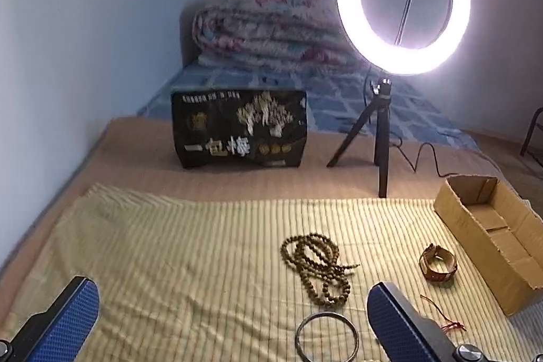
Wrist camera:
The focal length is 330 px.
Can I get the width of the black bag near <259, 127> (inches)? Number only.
4.8

